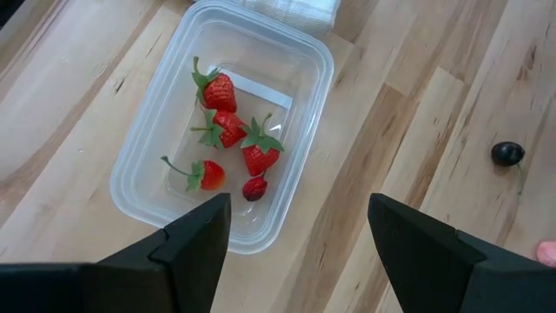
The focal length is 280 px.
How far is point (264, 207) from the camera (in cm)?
25.2
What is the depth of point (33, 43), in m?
0.242
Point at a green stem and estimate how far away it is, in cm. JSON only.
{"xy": [162, 157], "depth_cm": 24.1}
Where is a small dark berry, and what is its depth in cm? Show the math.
Position in the image: (506, 152)
Edge pixels: (508, 142), (508, 166)
Apparent size = 166 − 142 = 24 px
Real size ≈ 2.4 cm
Depth = focal length × real size ÷ apparent size = 280 × 2.4 ÷ 24 = 28.0 cm
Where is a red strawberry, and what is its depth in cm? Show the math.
Position in the image: (215, 91)
Edge pixels: (198, 88), (230, 80)
Apparent size = √((230 − 198)² + (88 − 80)²) = 33 px
Real size ≈ 2.7 cm
Depth = focal length × real size ÷ apparent size = 280 × 2.7 ÷ 33 = 22.9 cm
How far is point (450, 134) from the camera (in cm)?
29.0
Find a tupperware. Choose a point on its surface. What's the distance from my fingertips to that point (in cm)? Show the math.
Where the fingertips would meet: pixel (305, 208), depth ≈ 11.0 cm
Tupperware: pixel (274, 60), depth ≈ 27.3 cm
Ahead = object depth − fingertip depth = 27.3 − 11.0 = 16.3 cm
Right of the fingertips ≈ -1.5 cm
Down from the fingertips ≈ -11.5 cm
Straight-line distance = √(ahead² + right² + down²) = √(16.3² + (-1.5)² + (-11.5)²) = 20.0 cm
